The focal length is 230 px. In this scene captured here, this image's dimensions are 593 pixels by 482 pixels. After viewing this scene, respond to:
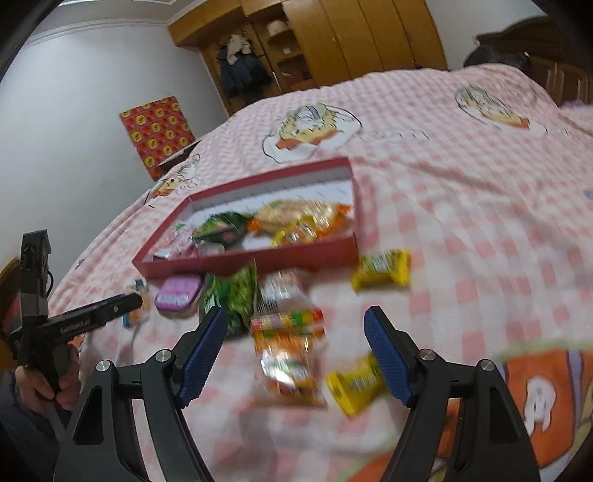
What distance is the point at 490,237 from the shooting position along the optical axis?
141 mm

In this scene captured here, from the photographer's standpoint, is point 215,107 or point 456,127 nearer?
point 456,127

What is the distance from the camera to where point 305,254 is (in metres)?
0.178

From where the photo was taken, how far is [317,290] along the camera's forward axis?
0.177 m

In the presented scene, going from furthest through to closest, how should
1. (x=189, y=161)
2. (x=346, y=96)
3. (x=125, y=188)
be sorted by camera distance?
(x=125, y=188)
(x=189, y=161)
(x=346, y=96)

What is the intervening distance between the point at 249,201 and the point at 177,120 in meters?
2.503

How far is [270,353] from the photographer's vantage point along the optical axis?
0.129 m

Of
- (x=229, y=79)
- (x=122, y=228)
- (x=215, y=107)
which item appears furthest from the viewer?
(x=215, y=107)

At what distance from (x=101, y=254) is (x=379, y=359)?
2.213ft

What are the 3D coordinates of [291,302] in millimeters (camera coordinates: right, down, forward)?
(-4, 37, 157)

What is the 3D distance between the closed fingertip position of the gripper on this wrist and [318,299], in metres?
0.044

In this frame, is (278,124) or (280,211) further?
(278,124)

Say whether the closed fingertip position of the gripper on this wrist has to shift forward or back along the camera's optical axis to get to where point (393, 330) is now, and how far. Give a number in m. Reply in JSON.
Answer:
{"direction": "back", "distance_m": 0.041}

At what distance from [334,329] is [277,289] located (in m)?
0.050

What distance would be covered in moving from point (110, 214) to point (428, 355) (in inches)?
78.29

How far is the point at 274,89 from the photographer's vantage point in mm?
2564

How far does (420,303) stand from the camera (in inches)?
5.28

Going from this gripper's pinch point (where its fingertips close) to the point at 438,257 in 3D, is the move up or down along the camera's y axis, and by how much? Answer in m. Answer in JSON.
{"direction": "up", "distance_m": 0.030}

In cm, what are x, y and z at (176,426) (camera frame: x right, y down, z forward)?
(-3.2, 4.8, 4.1)

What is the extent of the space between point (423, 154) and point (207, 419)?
41.7 cm

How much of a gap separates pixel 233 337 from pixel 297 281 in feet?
0.222

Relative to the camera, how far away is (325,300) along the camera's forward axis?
0.169 m

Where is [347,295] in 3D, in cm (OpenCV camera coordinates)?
(3.7, 3.4, 16.5)

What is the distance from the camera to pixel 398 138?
37.4 centimetres

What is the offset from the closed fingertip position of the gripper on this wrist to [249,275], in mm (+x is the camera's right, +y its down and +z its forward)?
(-37, -17, 41)

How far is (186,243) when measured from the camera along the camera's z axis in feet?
0.795
